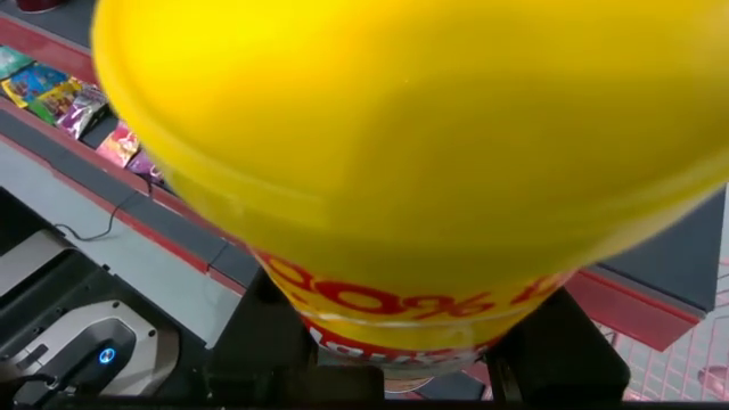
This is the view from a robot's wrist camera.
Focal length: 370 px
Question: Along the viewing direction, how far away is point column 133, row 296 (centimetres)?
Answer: 44.4

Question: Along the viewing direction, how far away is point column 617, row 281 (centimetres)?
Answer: 26.6

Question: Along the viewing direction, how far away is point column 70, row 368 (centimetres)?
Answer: 39.7

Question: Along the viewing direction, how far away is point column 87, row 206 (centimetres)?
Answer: 147.4

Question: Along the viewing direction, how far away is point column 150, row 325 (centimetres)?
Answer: 40.9

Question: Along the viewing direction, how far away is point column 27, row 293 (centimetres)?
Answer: 43.4

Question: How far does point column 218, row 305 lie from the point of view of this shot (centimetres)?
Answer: 122.4

